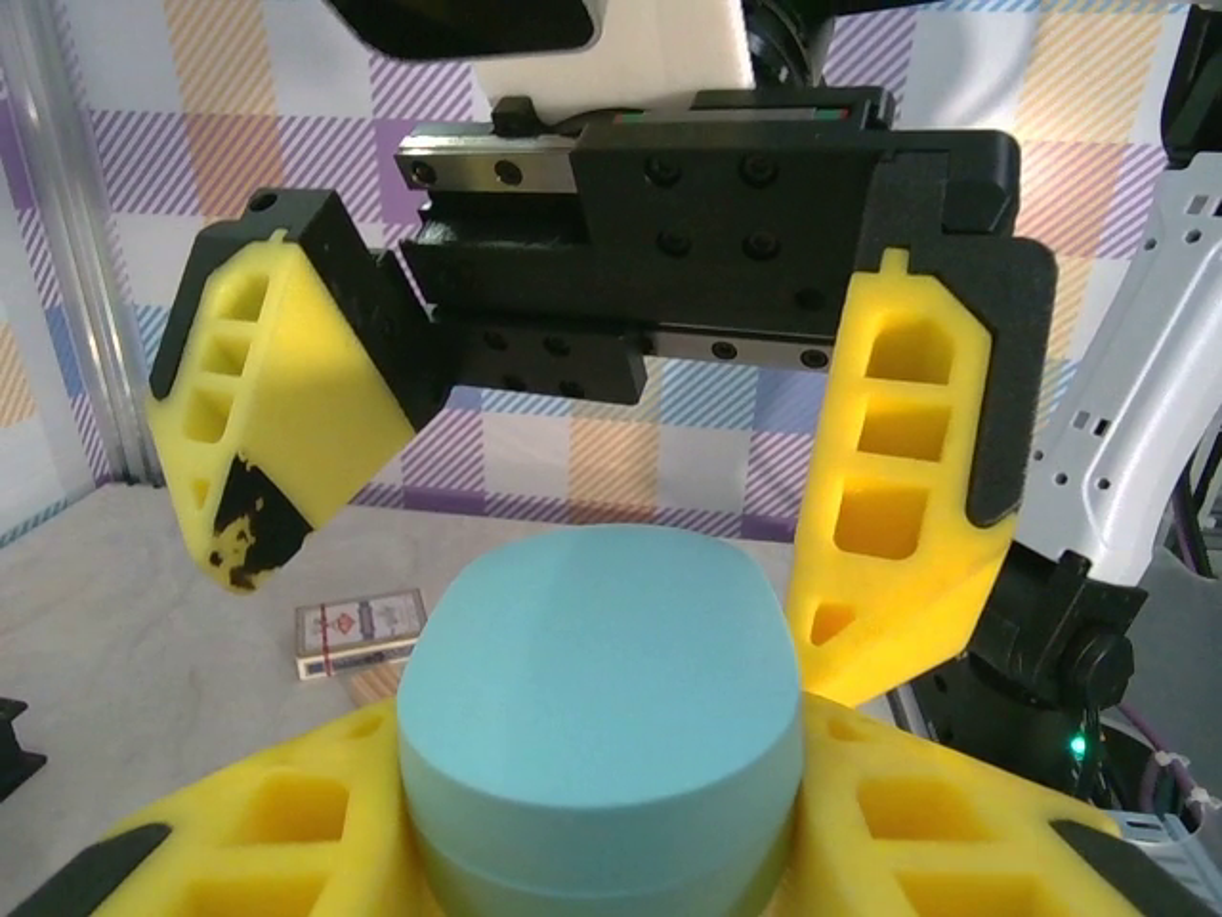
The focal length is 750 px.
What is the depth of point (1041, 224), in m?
0.61
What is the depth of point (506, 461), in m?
0.76
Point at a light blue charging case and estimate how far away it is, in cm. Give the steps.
Pixel: (600, 696)
Endpoints: (400, 721), (799, 721)
Size in pixels = 799 - 400 = 399 px
Physical size ≈ 3.4 cm
Depth = focal length * physical size / size in pixels = 750 * 3.4 / 399 = 6.4 cm
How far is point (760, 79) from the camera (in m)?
0.16
